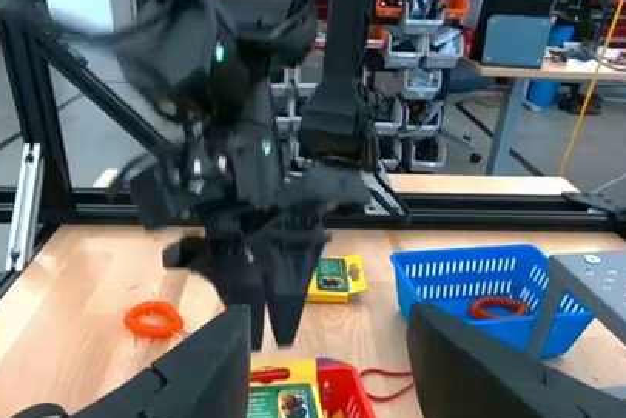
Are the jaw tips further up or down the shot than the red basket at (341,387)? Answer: Up
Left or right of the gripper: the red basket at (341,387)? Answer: Right
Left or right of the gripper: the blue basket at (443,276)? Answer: Right
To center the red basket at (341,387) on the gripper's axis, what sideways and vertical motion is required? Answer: 0.031 metres to the right, then 0.159 metres down
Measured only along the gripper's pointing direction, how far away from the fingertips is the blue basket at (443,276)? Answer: 0.353 metres
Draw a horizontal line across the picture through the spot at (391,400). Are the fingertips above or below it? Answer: Above
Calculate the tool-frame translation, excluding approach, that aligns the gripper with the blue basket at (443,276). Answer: 0.150 metres to the right, then 0.154 metres down
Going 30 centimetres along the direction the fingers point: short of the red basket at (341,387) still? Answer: No
